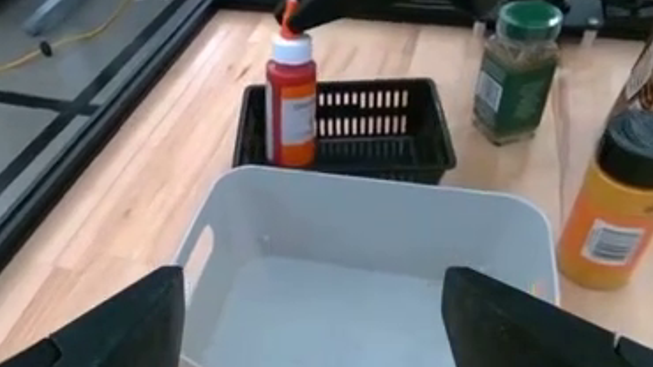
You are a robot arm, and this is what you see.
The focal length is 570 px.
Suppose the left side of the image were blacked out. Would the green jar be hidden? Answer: no
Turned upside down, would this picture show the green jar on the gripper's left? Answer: yes
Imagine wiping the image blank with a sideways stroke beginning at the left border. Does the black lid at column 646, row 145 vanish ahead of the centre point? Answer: no
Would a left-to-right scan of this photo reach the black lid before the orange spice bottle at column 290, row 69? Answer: no
